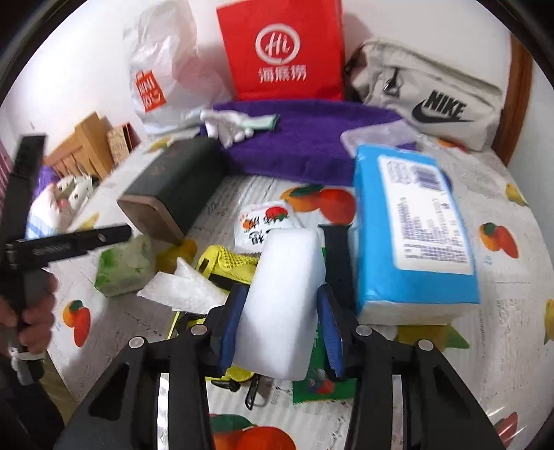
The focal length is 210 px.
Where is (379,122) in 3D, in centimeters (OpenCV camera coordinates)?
(16.8, -19.5, 30.3)

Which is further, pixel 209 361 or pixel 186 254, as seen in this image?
pixel 186 254

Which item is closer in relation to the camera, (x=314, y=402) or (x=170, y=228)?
(x=314, y=402)

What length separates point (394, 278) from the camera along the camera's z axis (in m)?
0.107

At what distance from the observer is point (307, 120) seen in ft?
1.152

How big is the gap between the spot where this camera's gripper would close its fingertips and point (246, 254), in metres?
0.077

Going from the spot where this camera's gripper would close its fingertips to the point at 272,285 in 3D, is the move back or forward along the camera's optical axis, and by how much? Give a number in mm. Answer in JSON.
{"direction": "back", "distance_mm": 22}

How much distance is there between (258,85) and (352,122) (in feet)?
0.675

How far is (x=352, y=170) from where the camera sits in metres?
0.220

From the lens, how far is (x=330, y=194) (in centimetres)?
23.2

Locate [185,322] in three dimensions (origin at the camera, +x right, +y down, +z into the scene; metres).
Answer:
(-0.069, 0.062, 0.132)

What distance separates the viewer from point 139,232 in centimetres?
23.3

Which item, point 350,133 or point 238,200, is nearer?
point 238,200

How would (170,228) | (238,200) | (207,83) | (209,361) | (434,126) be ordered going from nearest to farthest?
(209,361) < (170,228) < (238,200) < (434,126) < (207,83)

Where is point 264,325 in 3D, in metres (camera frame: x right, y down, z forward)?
(-0.008, 0.042, 0.094)

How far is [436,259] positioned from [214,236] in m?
0.199

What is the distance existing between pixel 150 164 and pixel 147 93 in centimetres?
27.5

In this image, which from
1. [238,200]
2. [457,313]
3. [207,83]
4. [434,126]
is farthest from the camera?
[207,83]

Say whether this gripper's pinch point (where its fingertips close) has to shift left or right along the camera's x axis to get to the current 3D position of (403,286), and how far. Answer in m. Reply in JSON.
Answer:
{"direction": "right", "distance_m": 0.067}

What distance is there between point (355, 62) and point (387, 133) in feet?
0.775

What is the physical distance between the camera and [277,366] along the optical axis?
0.081m

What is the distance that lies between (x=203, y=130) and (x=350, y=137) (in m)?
0.238

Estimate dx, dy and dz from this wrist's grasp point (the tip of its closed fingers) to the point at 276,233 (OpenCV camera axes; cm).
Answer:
(-0.4, -3.8, 0.2)

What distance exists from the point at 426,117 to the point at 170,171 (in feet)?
1.386

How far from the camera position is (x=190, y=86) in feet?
1.069

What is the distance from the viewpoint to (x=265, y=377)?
12.9 centimetres

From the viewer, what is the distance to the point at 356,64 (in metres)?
0.325
